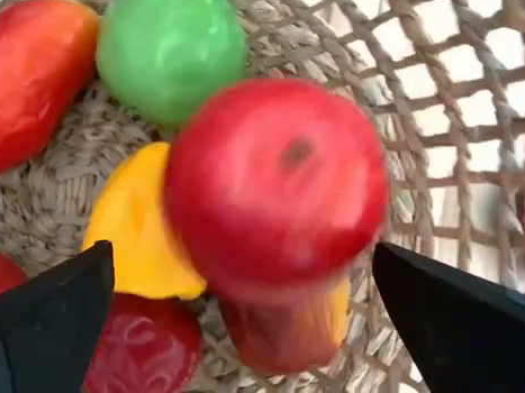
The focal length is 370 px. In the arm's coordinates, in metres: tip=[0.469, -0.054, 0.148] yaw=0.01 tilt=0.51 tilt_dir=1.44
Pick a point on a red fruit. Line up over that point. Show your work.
Red fruit: pixel (277, 192)
Where the gripper would land: (241, 253)
Offset right in the picture ≈ 0.012 m
Offset up in the picture ≈ 0.021 m
Picture right, in the arm's axes = (cos(yaw), sin(yaw)) = (cos(0.01), sin(0.01)) = (1.000, 0.010)
Picture up, in the arm's axes = (-sin(yaw), cos(yaw)) = (-0.010, 1.000)
Move = offset right × picture right + offset up × picture up = 0.012 × (1.000, 0.010) + 0.021 × (-0.010, 1.000) = (0.012, 0.021) m
Goal = tip + move = (0.469, -0.054) + (0.012, 0.021) = (0.481, -0.033) m
Length of the move = √(0.012² + 0.021²) = 0.024 m
Lined up already (within 0.02 m)? 0.024 ≥ 0.02, so no
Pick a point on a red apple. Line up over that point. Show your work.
Red apple: pixel (146, 357)
Where the gripper would land: (241, 253)
Offset right in the picture ≈ -0.039 m
Offset up in the picture ≈ -0.053 m
Picture right, in the arm's axes = (cos(yaw), sin(yaw)) = (cos(0.01), sin(0.01)) = (1.000, 0.010)
Picture up, in the arm's axes = (-sin(yaw), cos(yaw)) = (-0.010, 1.000)
Move = offset right × picture right + offset up × picture up = -0.039 × (1.000, 0.010) + (-0.053) × (-0.010, 1.000) = (-0.038, -0.053) m
Goal = tip + move = (0.469, -0.054) + (-0.038, -0.053) = (0.431, -0.107) m
Length of the move = √((-0.038)² + (-0.053)²) = 0.065 m
Lined up already (within 0.02 m)? 0.065 ≥ 0.02, so no
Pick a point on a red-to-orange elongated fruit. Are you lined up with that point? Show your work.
Red-to-orange elongated fruit: pixel (14, 73)
Where the gripper would land: (241, 253)
Offset right in the picture ≈ -0.106 m
Offset up in the picture ≈ 0.088 m
Picture right, in the arm's axes = (cos(yaw), sin(yaw)) = (cos(0.01), sin(0.01)) = (1.000, 0.010)
Picture up, in the arm's axes = (-sin(yaw), cos(yaw)) = (-0.010, 1.000)
Move = offset right × picture right + offset up × picture up = -0.106 × (1.000, 0.010) + 0.088 × (-0.010, 1.000) = (-0.107, 0.087) m
Goal = tip + move = (0.469, -0.054) + (-0.107, 0.087) = (0.362, 0.033) m
Length of the move = √((-0.107)² + 0.087²) = 0.138 m
Lined up (within 0.02 m)? 0.138 ≥ 0.02, so no
